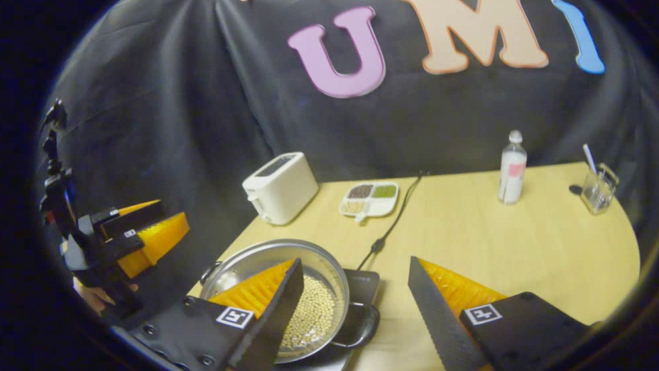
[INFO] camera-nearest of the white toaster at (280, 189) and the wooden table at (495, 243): the wooden table
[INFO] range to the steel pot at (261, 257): 34.9 cm
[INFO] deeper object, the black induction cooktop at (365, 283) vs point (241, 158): point (241, 158)
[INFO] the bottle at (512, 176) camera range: 34.3 cm
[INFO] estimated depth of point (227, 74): 64.3 cm
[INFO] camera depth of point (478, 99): 41.9 cm
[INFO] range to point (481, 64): 35.3 cm
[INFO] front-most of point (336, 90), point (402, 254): point (402, 254)
